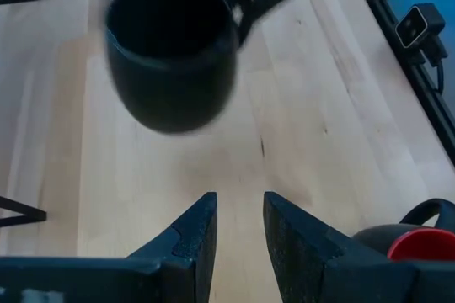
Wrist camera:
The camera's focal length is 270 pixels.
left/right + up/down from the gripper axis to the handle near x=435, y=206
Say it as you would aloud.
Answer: Right by nineteen centimetres and down by seven centimetres
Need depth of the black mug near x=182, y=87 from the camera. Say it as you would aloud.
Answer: Eighteen centimetres
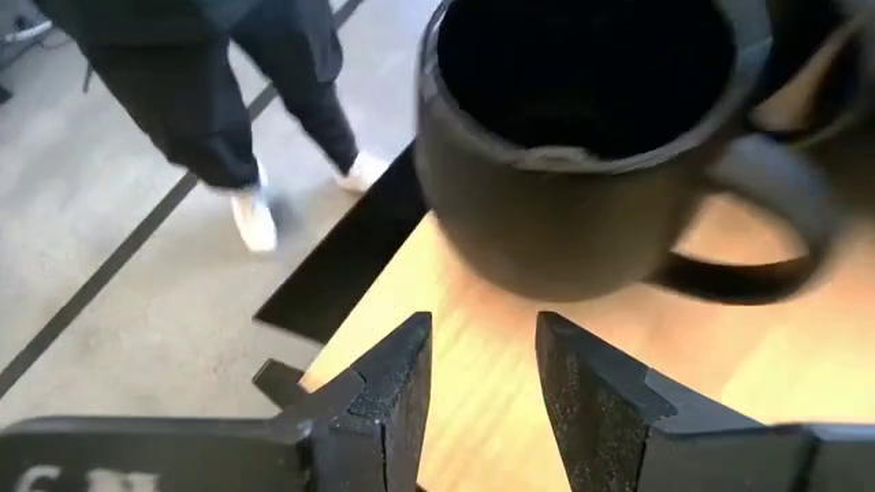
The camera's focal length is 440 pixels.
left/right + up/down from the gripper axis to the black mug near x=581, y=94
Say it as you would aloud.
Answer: Right by four centimetres and up by five centimetres
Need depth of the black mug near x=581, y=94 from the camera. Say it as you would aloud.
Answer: Sixteen centimetres
